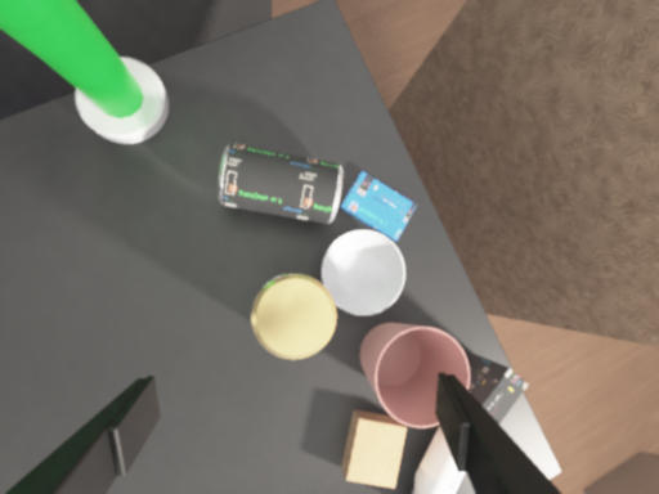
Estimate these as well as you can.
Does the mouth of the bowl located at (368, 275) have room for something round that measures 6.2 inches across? No
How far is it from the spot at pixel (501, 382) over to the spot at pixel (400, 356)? Approx. 4.3 inches
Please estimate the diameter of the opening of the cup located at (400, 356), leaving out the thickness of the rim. Approx. 3.5 inches
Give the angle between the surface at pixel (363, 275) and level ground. Approx. 0 deg
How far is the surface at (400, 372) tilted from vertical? Approx. 90 deg
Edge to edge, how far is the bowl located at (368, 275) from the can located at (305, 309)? Approx. 0.2 inches
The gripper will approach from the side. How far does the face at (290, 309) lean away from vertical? Approx. 90 deg
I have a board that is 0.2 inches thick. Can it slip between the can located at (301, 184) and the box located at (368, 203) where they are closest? Yes
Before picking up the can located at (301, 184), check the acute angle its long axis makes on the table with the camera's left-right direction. Approx. 9 deg
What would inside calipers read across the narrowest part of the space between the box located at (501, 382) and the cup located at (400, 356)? Approx. 1.5 inches
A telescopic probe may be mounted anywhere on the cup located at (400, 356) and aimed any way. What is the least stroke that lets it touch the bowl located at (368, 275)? Approx. 0.7 inches
